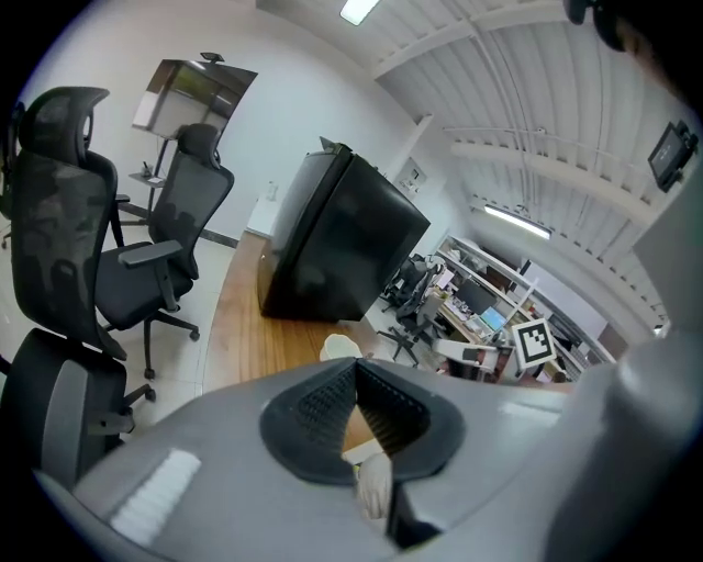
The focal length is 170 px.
farthest of point x=395, y=353 and point x=400, y=203: Point x=395, y=353.
point x=447, y=306 distance from viewpoint: 219 cm.
point x=475, y=265 distance to camera: 357 cm.
farther object (point x=422, y=150 | point x=313, y=244): Point x=422, y=150.
3D distance between point x=422, y=150 and point x=475, y=265: 299 cm.
point x=210, y=249 depth value: 155 cm.
d(point x=447, y=306, point x=210, y=249): 314 cm.
